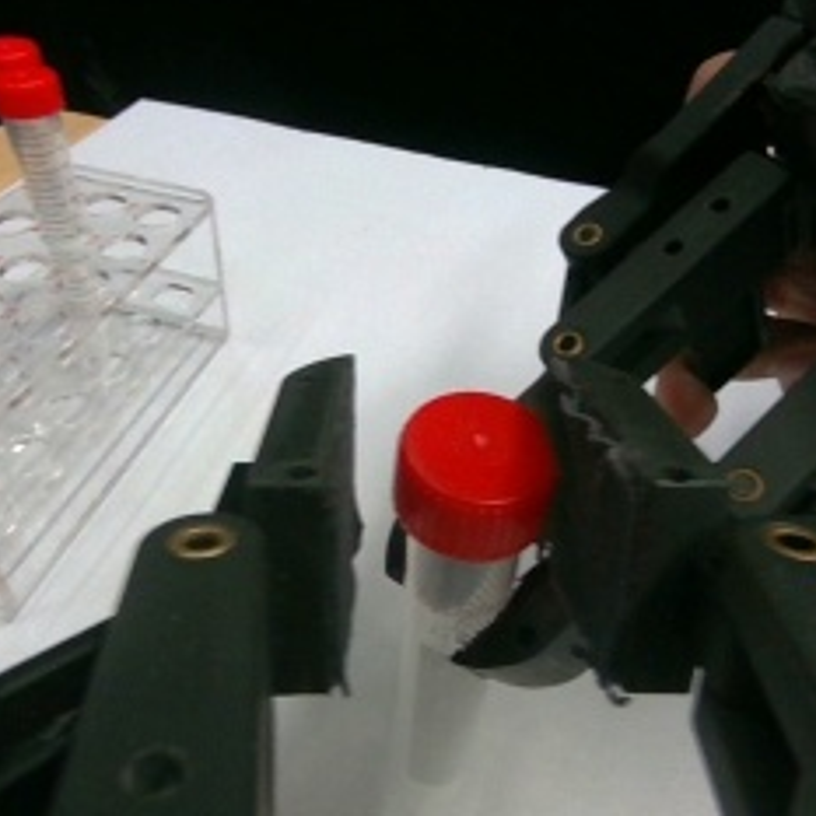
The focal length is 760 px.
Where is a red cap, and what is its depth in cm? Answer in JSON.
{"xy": [478, 460], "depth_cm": 9.5}
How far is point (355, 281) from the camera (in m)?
0.383
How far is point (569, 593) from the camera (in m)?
0.098
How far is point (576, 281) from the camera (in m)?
0.142
